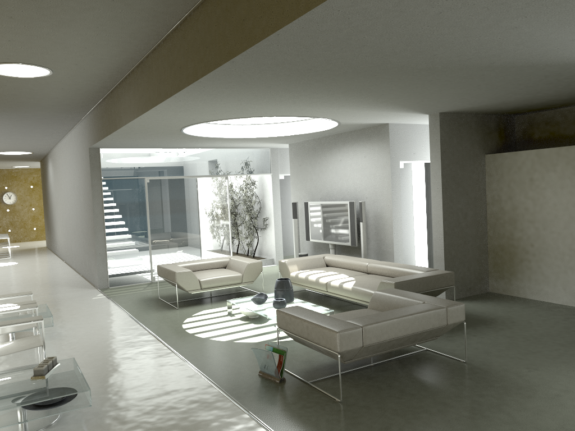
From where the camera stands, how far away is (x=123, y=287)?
31.7 feet

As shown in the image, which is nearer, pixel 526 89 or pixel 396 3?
pixel 396 3

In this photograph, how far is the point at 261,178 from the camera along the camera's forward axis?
1182 cm

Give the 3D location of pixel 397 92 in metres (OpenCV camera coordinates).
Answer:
(1.18, -1.32, 5.34)

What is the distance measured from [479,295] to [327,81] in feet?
14.7

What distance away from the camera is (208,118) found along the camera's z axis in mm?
6486

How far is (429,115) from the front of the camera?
7.20 meters

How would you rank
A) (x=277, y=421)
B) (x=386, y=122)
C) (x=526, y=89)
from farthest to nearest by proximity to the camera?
(x=386, y=122) > (x=526, y=89) > (x=277, y=421)

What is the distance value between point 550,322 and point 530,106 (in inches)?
116

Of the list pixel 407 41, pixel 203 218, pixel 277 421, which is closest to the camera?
pixel 407 41

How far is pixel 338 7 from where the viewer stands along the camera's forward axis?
2749mm

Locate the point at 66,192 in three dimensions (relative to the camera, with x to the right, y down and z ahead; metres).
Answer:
(-5.67, -0.60, 12.77)

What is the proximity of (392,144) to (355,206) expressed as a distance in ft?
4.00

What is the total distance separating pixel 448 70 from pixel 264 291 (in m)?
5.19

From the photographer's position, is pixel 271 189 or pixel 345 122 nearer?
pixel 345 122

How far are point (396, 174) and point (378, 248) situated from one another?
127 cm

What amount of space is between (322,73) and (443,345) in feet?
10.1

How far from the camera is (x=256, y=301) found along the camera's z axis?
6.57 metres

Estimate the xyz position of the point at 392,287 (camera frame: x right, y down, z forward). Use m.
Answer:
(1.23, 0.85, 5.84)

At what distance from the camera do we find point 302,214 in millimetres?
10347

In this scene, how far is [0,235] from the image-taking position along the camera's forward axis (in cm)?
1707

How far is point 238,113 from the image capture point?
20.5ft

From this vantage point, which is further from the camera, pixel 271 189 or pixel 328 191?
pixel 271 189
